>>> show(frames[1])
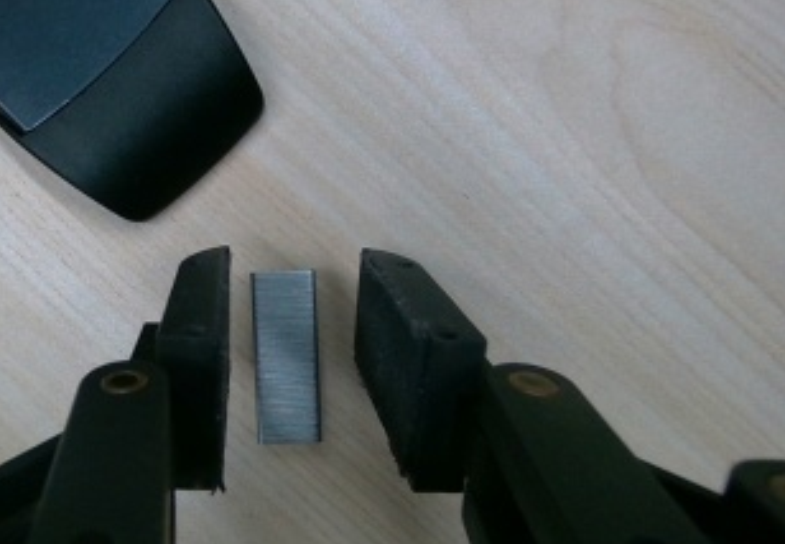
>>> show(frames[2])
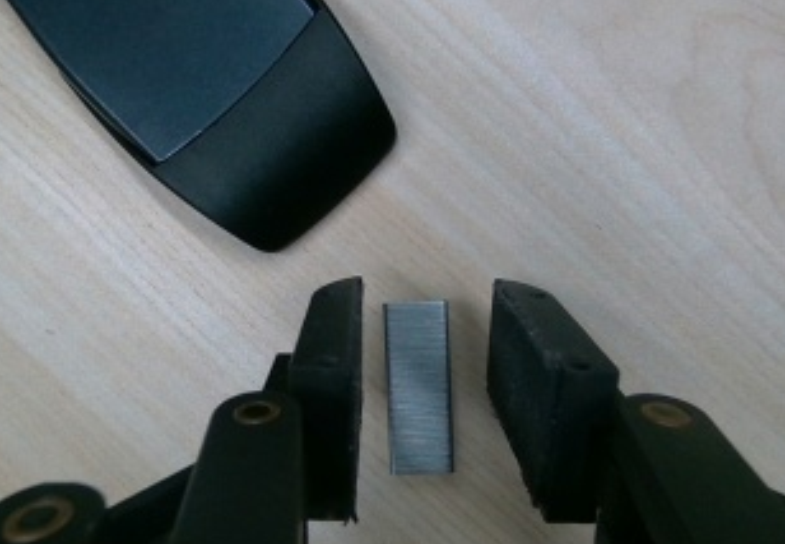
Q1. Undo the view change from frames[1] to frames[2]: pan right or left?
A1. right

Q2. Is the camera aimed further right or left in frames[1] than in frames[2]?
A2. right

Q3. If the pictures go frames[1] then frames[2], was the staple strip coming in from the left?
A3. yes

